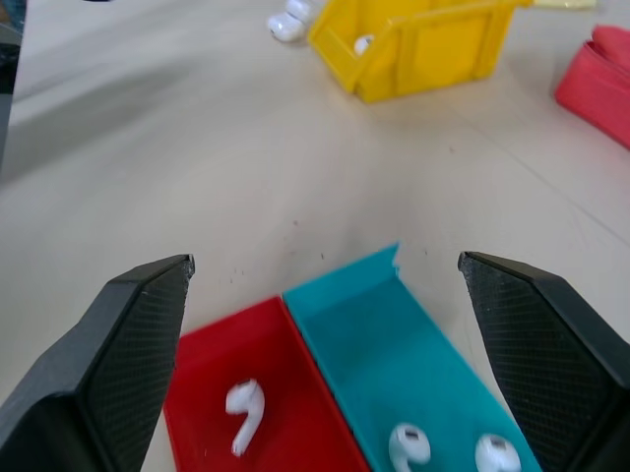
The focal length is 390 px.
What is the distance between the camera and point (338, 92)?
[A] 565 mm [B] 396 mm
B

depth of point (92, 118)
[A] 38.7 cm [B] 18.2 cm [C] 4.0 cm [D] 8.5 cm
A

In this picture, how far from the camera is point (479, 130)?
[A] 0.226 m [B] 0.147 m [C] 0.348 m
C

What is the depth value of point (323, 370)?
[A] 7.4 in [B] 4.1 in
A

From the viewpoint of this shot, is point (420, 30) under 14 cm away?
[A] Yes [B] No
B

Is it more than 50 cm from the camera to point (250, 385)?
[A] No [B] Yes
A

